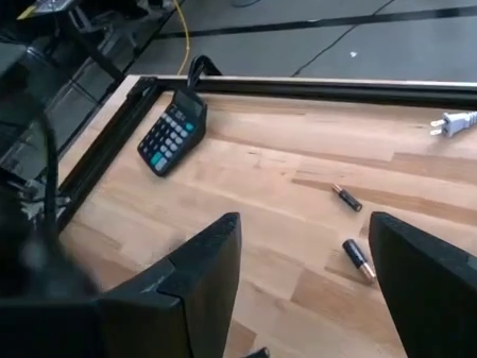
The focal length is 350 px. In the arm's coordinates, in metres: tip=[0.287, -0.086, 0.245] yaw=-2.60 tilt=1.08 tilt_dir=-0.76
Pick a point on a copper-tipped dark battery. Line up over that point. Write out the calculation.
Copper-tipped dark battery: at (354, 253)
Where the gripper would land: (424, 354)
Offset right in the image ≈ -0.044 m
Offset up in the image ≈ 0.094 m
Image right, in the arm's axes = (cos(yaw), sin(yaw)) = (cos(-2.60), sin(-2.60)) = (-0.857, -0.516)
Image up, in the arm's axes = (-sin(yaw), cos(yaw)) = (0.516, -0.857)
Move = offset right × image right + offset up × image up = -0.044 × (-0.857, -0.516) + 0.094 × (0.516, -0.857) = (0.086, -0.058) m
New position = tip + move = (0.287, -0.086) + (0.086, -0.058) = (0.373, -0.144) m
Distance to move = √(0.086² + (-0.058)²) = 0.104 m
Lined up to begin with (within 0.02 m)? 0.104 ≥ 0.02, so no
